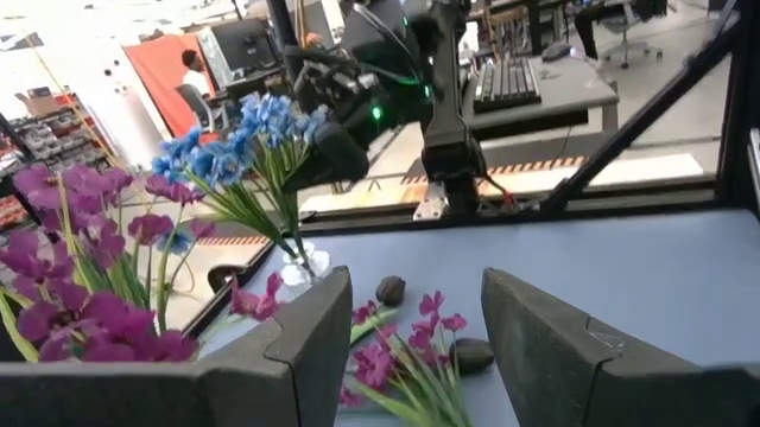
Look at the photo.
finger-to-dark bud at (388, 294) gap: 407 mm
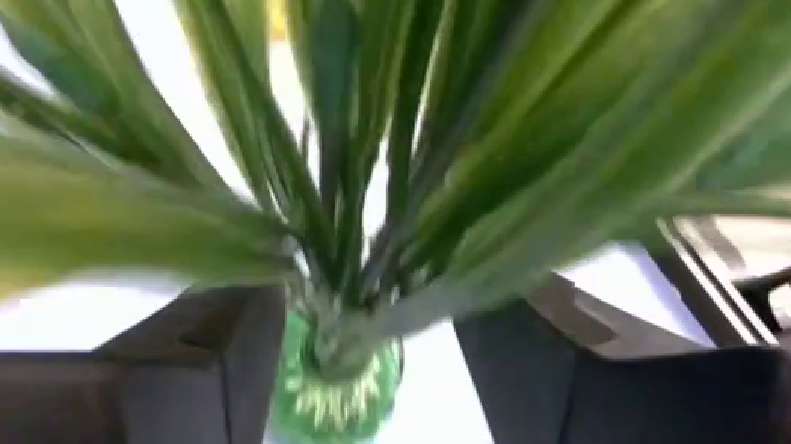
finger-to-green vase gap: 105 mm
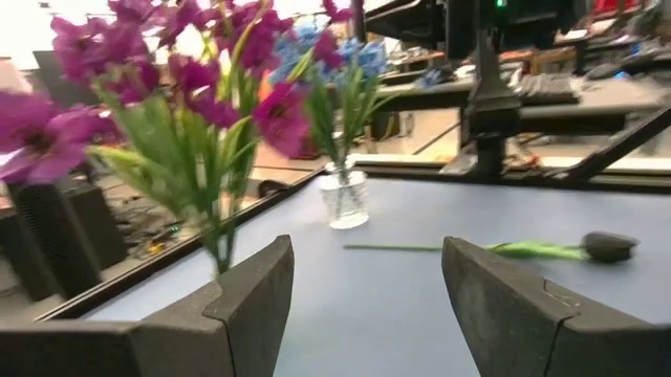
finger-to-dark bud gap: 376 mm
